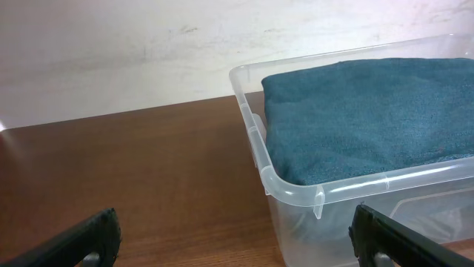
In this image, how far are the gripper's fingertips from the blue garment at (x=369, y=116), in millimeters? I estimate 213mm.
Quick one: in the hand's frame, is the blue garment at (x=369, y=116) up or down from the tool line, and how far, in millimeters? You'd move 20mm down.
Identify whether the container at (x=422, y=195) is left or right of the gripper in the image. That's right.
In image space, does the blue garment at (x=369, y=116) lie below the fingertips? No.
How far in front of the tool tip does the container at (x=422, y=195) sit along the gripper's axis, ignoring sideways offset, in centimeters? 6.9cm more.
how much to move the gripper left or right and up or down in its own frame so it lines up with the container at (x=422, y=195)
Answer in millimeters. Move 138mm right and 47mm down.
